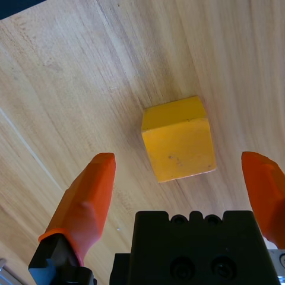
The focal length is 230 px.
The true width of the yellow cube at column 177, row 139 is 4.0 cm.
The yellow cube at column 177, row 139 is at a depth of 14.0 cm.
